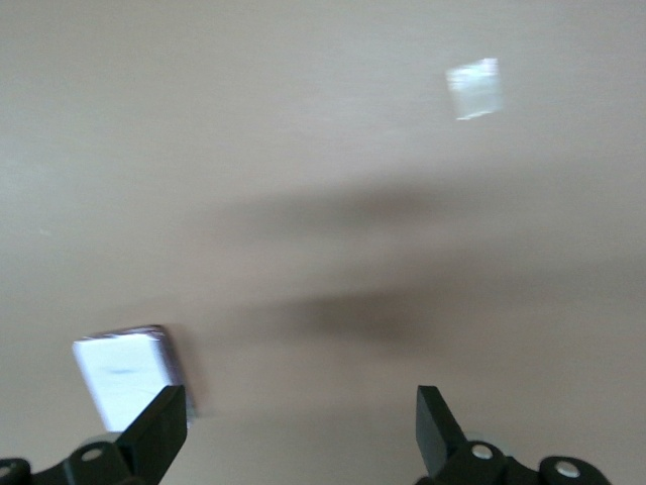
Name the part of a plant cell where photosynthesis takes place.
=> The chloroplast
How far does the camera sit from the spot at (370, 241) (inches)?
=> 10.3
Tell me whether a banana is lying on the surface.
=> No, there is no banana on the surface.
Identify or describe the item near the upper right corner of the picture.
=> A small, shiny whitish square
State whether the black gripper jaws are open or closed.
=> Open
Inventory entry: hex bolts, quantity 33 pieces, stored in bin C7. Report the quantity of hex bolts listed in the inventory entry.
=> The entry lists 33 pieces.
